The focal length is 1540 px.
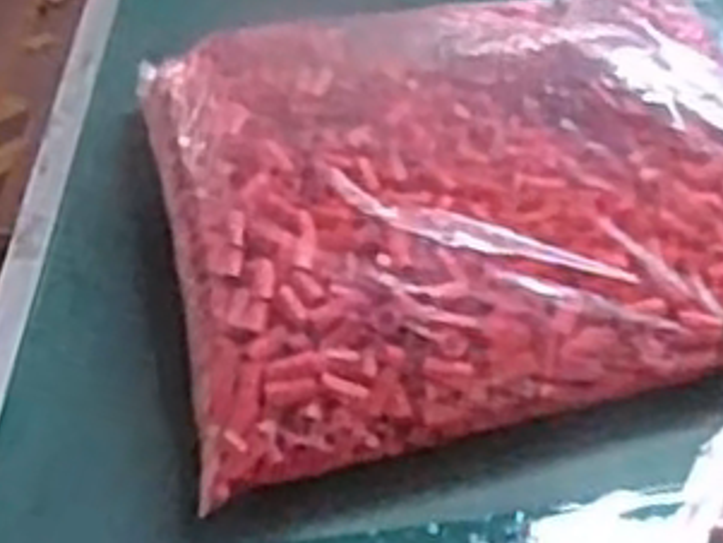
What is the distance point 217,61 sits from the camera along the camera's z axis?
84.9cm

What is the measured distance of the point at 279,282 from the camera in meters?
0.72

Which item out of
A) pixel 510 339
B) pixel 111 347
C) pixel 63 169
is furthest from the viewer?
pixel 63 169

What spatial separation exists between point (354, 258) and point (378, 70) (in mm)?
162

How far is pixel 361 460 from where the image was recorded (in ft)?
2.27

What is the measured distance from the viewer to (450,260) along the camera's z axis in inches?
28.42

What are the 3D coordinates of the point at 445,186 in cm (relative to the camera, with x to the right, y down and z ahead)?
(4.4, -4.5, 80.9)

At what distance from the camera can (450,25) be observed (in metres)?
0.87

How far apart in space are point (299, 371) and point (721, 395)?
0.20 metres

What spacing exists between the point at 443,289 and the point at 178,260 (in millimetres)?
138

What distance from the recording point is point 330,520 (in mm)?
694

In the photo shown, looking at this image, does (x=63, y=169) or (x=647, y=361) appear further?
(x=63, y=169)

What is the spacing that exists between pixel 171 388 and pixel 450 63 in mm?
247

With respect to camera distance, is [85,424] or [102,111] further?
[102,111]

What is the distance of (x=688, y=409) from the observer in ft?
2.39

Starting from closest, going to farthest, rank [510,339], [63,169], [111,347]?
[510,339]
[111,347]
[63,169]

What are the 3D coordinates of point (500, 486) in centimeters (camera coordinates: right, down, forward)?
(6.3, 9.7, 70.0)

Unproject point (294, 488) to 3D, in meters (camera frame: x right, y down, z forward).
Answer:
(-0.029, 0.097, 0.708)

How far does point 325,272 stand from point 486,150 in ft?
0.52

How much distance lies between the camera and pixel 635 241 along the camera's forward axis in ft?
2.44

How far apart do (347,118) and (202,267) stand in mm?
130

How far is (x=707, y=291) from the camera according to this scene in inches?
28.26

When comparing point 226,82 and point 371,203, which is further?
point 226,82
